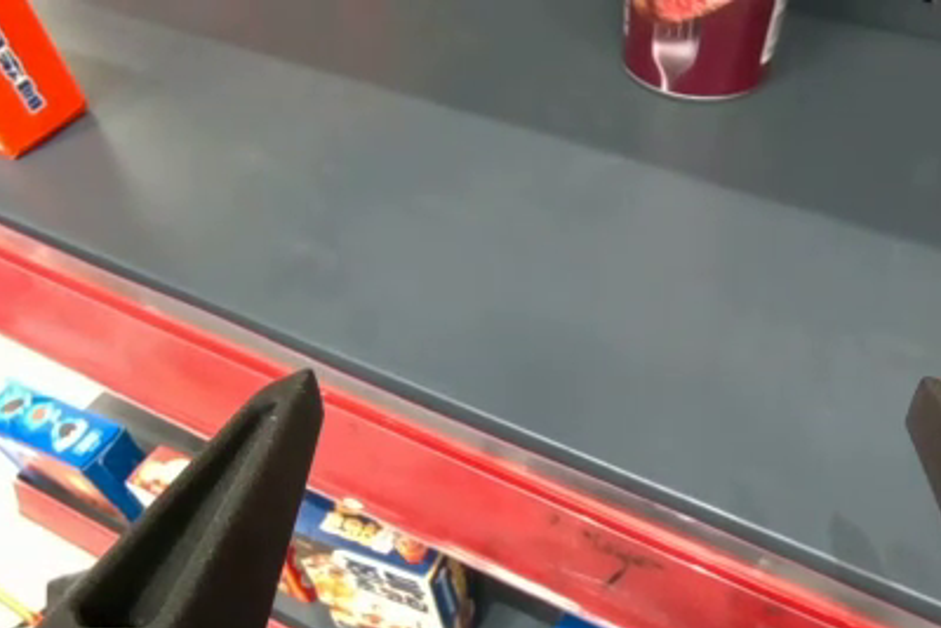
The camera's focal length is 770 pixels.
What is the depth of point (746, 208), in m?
0.330
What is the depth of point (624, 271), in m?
0.305
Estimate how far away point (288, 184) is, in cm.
32.7
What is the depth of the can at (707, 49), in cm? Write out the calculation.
Real size: about 7.2 cm
Opposite edges: (624, 49), (775, 49)
Size in pixels = 775 - 624 = 151 px
Depth = focal length * real size / size in pixels = 770 * 7.2 / 151 = 36.7 cm
